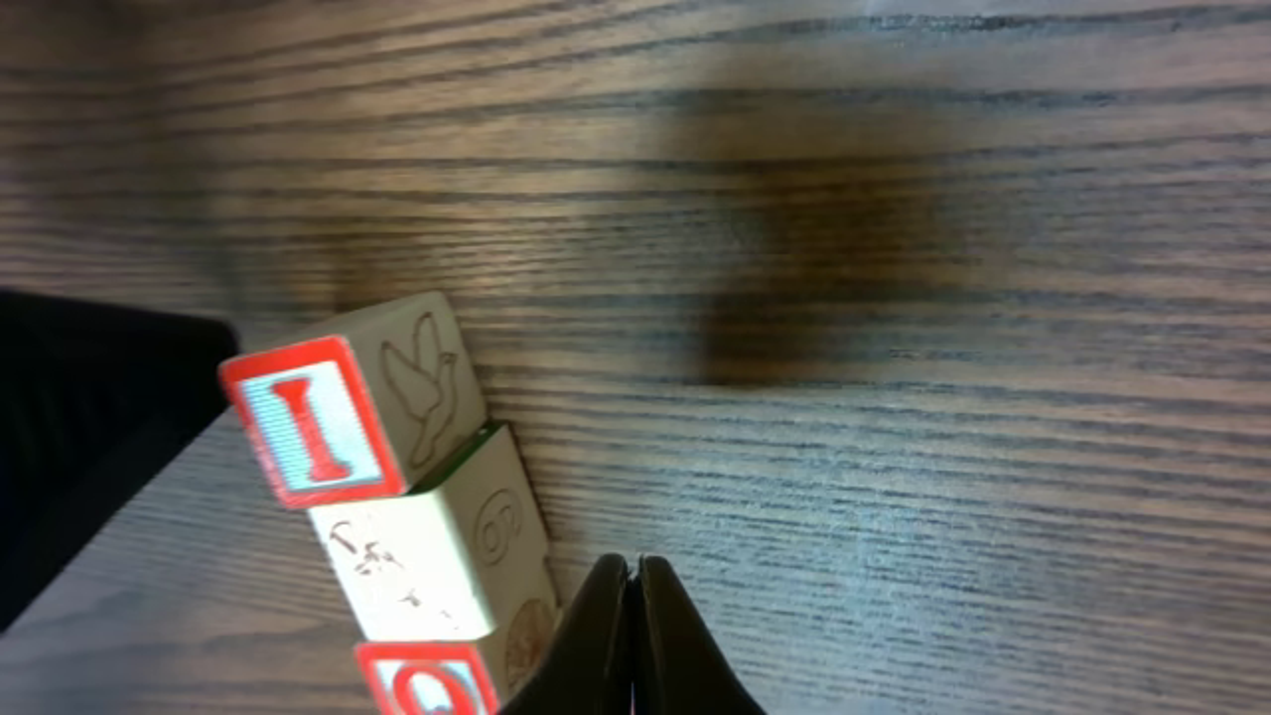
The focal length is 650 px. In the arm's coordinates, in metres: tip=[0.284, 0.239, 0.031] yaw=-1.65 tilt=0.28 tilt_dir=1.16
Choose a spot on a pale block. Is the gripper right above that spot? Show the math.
Pale block: at (408, 557)
Spot straight below the gripper: (679, 471)
Error right in the image ≈ -0.043 m
Error up in the image ≈ -0.007 m
Image right, in the arm's axes = (cos(yaw), sin(yaw)) = (cos(-1.65), sin(-1.65)) = (-0.079, -0.997)
Image up, in the arm's axes = (-sin(yaw), cos(yaw)) = (0.997, -0.079)
Move = error right * image right + error up * image up = -0.043 * (-0.079, -0.997) + (-0.007) * (0.997, -0.079) = (-0.004, 0.043) m
New position = tip + move = (0.284, 0.239) + (-0.004, 0.043) = (0.280, 0.282) m
Distance to move = sqrt((-0.004)^2 + 0.043^2) = 0.043 m
Lined up (within 0.02 m)? 0.043 >= 0.02, so no
